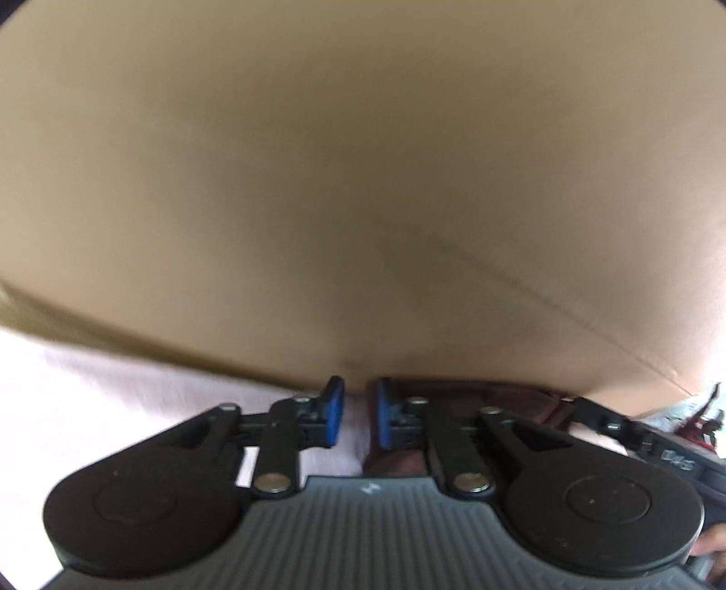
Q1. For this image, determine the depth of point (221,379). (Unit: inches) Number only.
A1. 7.5

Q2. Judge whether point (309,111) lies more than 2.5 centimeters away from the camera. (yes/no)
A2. Yes

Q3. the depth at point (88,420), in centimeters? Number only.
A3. 13.3

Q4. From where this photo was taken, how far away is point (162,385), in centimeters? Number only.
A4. 17.0

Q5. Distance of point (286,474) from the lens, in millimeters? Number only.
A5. 63

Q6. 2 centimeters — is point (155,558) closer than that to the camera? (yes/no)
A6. No

